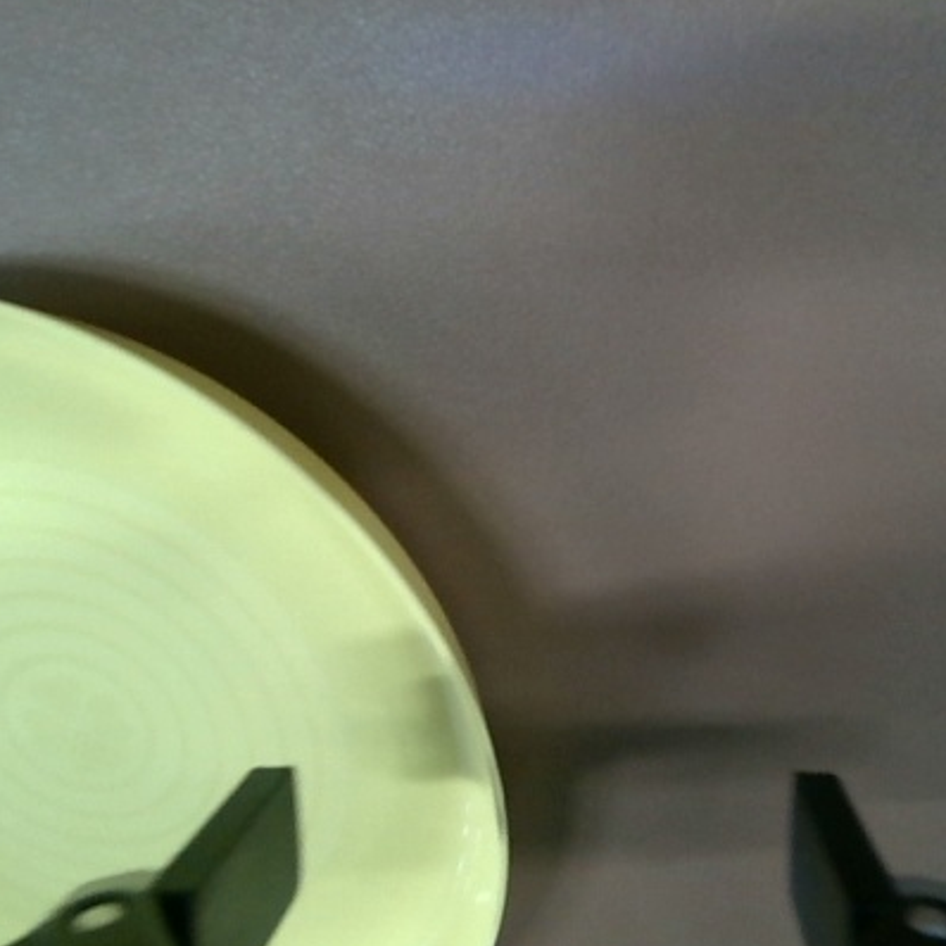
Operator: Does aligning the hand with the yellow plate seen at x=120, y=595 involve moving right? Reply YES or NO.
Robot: NO.
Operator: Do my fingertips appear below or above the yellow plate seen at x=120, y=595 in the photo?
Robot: Below.
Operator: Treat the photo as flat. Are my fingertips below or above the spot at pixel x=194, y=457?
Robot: Below.
